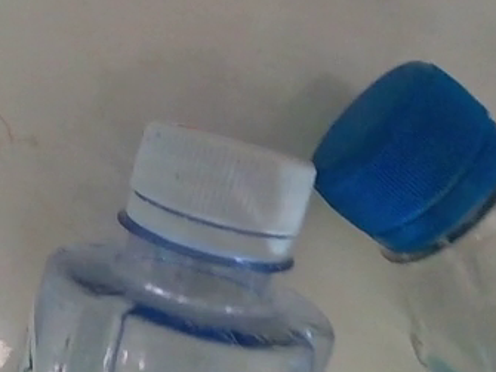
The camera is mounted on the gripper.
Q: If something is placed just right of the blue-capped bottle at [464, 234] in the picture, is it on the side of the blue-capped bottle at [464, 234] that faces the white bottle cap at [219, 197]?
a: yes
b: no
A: b
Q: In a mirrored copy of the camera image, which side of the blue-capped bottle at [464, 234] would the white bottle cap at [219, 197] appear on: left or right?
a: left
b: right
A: b
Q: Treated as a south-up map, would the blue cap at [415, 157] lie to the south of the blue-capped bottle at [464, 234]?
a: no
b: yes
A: b
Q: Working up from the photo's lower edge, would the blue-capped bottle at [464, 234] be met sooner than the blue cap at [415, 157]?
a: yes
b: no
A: a
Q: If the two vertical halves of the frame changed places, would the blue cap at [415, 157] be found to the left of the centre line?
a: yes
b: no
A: a
